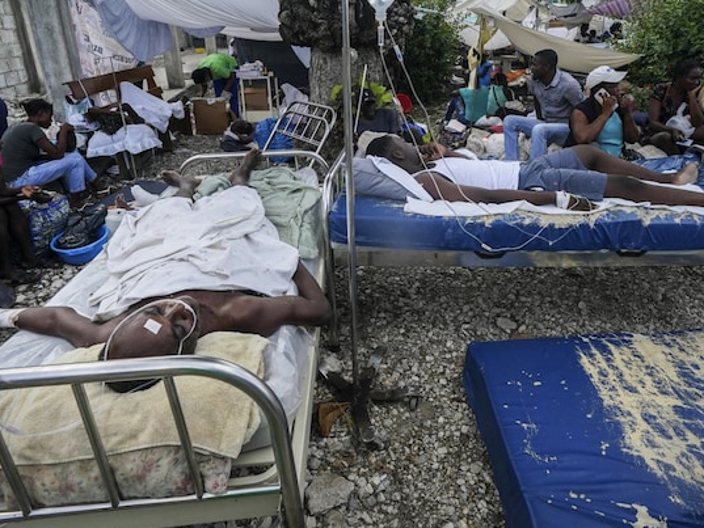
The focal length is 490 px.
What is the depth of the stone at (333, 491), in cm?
214.5
